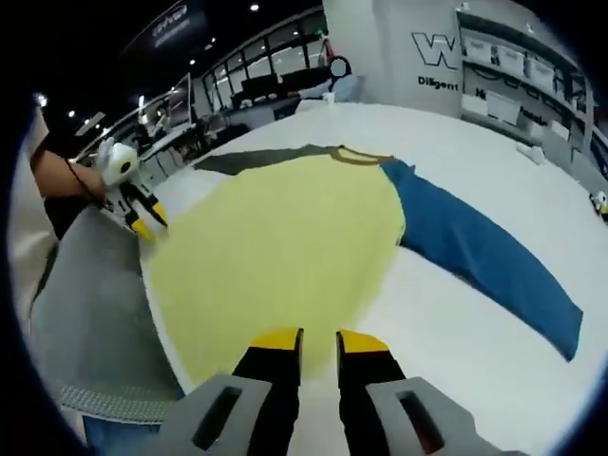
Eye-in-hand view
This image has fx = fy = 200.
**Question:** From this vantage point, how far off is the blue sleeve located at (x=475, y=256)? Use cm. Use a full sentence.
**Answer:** From the viewpoint of this photo, the blue sleeve located at (x=475, y=256) is 17.4 centimeters away.

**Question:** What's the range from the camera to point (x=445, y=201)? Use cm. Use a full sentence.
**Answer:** The image puts point (x=445, y=201) at a depth of 24.3 centimeters.

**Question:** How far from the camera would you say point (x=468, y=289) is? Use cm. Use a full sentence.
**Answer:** From the viewpoint of this photo, point (x=468, y=289) is 15.0 centimeters away.

